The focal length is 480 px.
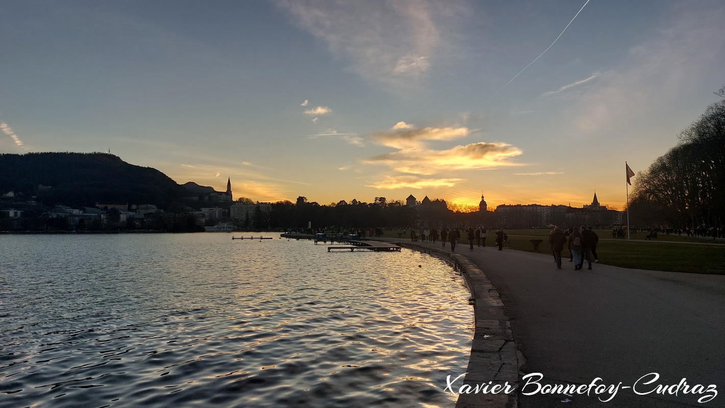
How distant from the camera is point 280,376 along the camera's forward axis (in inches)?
310

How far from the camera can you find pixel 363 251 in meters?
48.8

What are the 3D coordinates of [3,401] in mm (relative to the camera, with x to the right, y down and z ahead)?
(-5290, 2916, 7008)

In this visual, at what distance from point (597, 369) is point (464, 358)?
2707 millimetres

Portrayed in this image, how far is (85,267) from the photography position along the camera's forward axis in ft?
110

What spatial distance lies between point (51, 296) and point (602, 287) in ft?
64.2

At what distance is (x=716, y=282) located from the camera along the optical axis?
15.0 metres

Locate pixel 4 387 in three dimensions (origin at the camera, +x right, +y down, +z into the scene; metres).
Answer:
(-5.74, 2.95, 7.62)

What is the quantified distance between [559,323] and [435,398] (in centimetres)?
359

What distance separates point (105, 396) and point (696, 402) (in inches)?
303

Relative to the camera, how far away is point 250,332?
36.6 feet

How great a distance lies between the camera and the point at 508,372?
584 cm

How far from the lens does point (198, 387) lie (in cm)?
737

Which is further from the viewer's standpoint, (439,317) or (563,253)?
(563,253)

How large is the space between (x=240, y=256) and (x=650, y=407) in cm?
4231

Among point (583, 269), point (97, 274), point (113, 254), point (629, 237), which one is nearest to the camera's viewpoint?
point (583, 269)

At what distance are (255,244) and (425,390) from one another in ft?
241

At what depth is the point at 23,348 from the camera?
10188 mm

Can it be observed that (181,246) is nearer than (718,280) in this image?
No

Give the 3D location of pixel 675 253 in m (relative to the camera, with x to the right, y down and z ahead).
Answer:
(19.09, 3.00, 28.95)

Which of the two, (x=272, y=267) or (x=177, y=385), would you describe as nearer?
(x=177, y=385)

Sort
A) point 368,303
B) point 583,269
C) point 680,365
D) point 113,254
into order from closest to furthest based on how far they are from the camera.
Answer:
point 680,365 → point 368,303 → point 583,269 → point 113,254

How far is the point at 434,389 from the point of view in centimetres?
684
